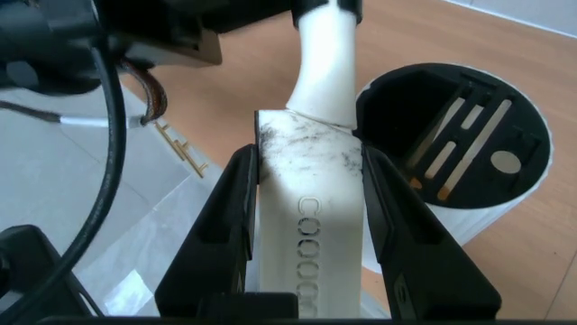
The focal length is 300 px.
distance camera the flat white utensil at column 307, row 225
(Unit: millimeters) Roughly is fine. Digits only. 118
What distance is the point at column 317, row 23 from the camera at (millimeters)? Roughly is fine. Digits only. 115
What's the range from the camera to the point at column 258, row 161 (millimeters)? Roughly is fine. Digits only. 123
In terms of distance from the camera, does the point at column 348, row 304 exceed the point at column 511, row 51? nope
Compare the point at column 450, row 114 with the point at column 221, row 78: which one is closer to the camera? point at column 450, row 114
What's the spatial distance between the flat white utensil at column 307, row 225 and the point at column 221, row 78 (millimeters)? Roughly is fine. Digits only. 579
